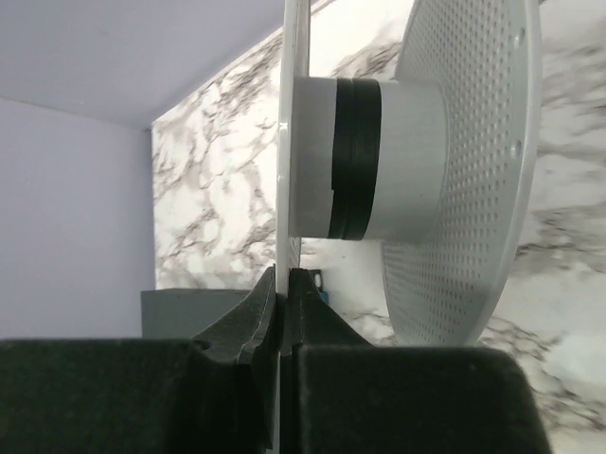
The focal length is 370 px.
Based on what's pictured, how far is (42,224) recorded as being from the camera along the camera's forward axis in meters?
0.508

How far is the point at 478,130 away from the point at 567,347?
0.163 metres

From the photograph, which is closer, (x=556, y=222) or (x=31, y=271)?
(x=556, y=222)

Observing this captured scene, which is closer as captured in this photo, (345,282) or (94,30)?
(345,282)

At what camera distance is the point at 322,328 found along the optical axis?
8.6 cm

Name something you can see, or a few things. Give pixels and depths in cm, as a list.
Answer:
- grey hub (365, 156): 14.6 cm

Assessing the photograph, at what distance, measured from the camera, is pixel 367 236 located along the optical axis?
0.556ft

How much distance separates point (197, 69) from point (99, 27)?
4.61 inches

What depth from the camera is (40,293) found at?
497 mm

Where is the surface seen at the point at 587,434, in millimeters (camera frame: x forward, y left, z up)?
(202, -155, -112)

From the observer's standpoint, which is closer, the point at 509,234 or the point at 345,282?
the point at 509,234

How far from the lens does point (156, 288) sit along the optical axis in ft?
1.835

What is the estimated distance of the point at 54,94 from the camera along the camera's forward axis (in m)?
0.494

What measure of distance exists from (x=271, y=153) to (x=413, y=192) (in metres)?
0.259

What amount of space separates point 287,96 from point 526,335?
0.209 metres

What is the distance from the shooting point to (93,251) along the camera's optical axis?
550 mm

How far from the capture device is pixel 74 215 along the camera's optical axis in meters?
0.538

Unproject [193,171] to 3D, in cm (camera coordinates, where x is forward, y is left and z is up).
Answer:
(49.2, 14.9, 8.0)
